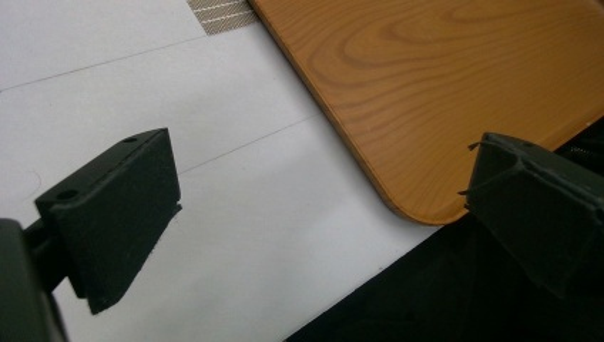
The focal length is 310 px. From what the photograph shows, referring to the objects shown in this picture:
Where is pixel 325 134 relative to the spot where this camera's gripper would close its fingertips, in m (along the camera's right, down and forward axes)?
(0.011, -0.020, 0.102)

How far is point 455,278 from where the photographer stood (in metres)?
0.202

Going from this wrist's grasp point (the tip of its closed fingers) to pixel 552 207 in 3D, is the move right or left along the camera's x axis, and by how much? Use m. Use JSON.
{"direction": "right", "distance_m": 0.050}

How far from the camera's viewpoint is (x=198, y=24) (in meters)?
0.226

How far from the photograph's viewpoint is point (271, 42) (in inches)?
9.21

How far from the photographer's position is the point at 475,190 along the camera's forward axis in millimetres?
90

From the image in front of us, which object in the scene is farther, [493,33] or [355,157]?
[493,33]

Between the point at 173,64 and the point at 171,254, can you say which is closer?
the point at 171,254

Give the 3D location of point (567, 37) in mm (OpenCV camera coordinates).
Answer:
(264, -133, 306)

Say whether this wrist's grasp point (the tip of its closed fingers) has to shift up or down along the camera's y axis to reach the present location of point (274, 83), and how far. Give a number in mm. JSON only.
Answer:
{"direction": "up", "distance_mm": 57}

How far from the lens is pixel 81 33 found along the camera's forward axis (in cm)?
20.2

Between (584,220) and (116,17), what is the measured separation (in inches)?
10.49

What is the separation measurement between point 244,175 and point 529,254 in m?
0.144

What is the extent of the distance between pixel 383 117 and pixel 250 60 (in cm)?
10.4

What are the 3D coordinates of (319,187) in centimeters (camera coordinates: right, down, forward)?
(1.1, 1.0, 19.2)

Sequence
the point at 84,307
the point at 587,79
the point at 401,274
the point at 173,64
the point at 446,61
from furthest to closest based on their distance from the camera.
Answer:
1. the point at 587,79
2. the point at 446,61
3. the point at 173,64
4. the point at 401,274
5. the point at 84,307

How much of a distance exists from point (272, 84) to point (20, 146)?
0.149 metres

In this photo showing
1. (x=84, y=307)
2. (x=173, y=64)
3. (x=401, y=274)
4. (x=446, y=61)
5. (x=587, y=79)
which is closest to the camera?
(x=84, y=307)

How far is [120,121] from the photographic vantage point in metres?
0.183

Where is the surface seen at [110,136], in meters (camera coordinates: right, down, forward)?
(-0.111, -0.020, 0.178)

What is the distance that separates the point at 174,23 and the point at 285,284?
19.5 cm

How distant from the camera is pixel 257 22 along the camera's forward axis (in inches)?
9.43

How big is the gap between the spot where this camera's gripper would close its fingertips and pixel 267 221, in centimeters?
8.1

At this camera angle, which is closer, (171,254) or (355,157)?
(171,254)

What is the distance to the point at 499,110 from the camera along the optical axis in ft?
0.810

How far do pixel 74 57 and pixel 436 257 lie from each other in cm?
26.5

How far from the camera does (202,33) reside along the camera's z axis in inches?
8.80
